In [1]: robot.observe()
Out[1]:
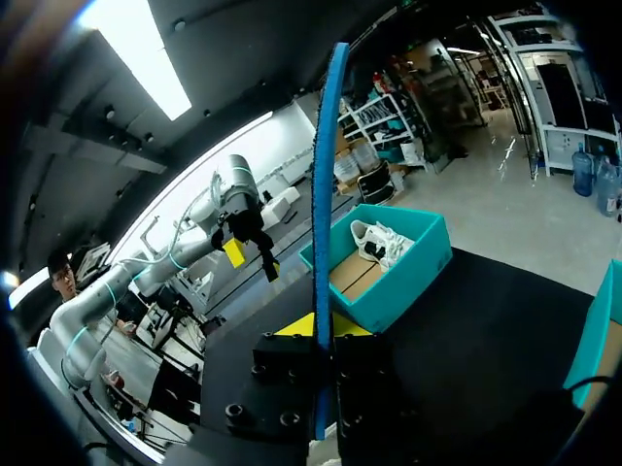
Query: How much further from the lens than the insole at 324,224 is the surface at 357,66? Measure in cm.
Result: The additional distance from the camera to the surface at 357,66, beyond the insole at 324,224, is 209 cm.
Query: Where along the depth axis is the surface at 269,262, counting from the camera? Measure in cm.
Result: From where the picture was taken, the surface at 269,262 is about 37 cm away.
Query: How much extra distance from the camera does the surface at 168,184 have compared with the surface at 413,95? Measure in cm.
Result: Along the optical axis, the surface at 168,184 is offset behind the surface at 413,95 by 132 cm.
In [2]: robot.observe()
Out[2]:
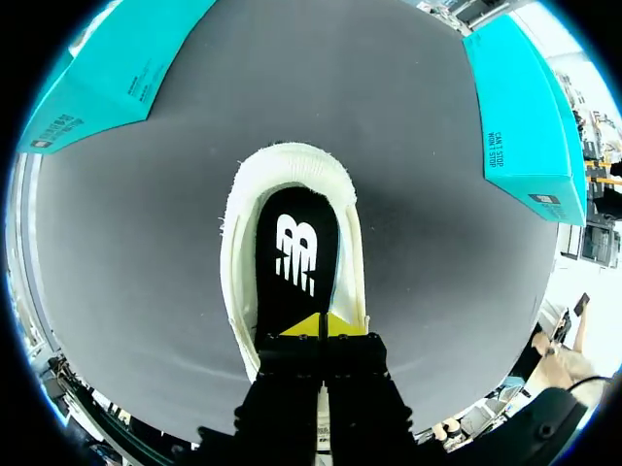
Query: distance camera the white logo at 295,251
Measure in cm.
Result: The white logo at 295,251 is at a depth of 14 cm.
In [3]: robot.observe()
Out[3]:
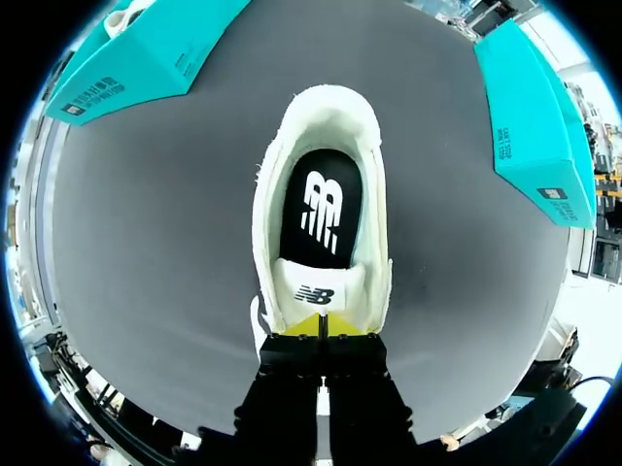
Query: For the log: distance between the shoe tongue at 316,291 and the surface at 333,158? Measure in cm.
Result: The real-world distance between the shoe tongue at 316,291 and the surface at 333,158 is approximately 10 cm.
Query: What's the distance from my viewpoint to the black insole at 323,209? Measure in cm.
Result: The distance from the camera to the black insole at 323,209 is 15 cm.
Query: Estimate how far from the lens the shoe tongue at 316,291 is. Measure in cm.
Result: The distance from the camera to the shoe tongue at 316,291 is 11 cm.
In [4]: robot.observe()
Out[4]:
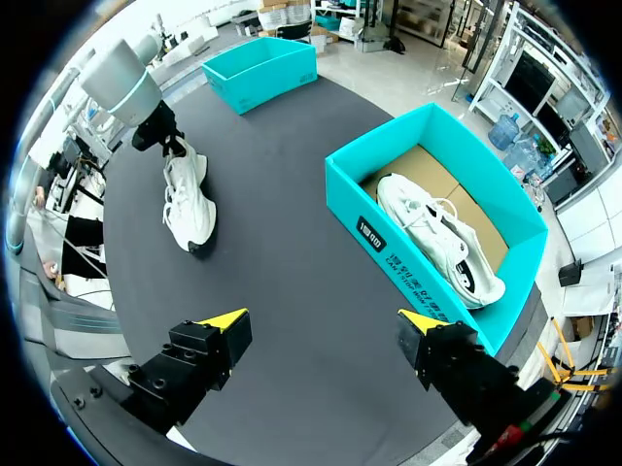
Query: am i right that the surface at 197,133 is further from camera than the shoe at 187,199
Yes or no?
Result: Yes
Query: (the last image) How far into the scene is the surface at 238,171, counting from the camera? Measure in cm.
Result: The surface at 238,171 lies at roughly 43 cm from the camera.
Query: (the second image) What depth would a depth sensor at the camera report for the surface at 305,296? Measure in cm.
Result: From where the picture was taken, the surface at 305,296 is about 14 cm away.
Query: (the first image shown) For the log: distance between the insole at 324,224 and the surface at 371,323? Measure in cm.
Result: The direct distance between the insole at 324,224 and the surface at 371,323 works out to 37 cm.
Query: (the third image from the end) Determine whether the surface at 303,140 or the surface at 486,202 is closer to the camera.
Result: Looking at the surface at 303,140 and the surface at 486,202, the camera sits closer to the surface at 303,140.
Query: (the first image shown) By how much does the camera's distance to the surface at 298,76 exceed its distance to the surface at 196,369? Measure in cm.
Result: How much farther the surface at 298,76 is than the surface at 196,369 from the camera: 173 cm.
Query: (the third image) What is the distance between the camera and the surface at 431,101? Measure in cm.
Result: From the lens, the surface at 431,101 is about 19 cm away.
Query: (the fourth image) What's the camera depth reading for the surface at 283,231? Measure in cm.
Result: The scene depth at the surface at 283,231 is 38 cm.
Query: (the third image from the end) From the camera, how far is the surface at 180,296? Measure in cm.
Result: The surface at 180,296 appears at a camera distance of 17 cm.
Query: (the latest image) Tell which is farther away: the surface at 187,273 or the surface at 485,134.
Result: Given the surface at 187,273 and the surface at 485,134, the farther one from the lens is the surface at 485,134.
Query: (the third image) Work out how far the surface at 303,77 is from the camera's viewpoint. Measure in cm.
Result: The distance between the lens and the surface at 303,77 is 17 cm.
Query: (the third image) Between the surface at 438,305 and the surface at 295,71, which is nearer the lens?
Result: Looking at the surface at 295,71 and the surface at 438,305, the camera sits closer to the surface at 295,71.
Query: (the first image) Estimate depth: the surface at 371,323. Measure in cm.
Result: The depth of the surface at 371,323 is 39 cm.
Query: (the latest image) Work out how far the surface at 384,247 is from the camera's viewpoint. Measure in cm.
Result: The distance from the camera to the surface at 384,247 is 29 cm.
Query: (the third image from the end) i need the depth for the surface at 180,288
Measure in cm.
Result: The surface at 180,288 sits 17 cm from the camera.
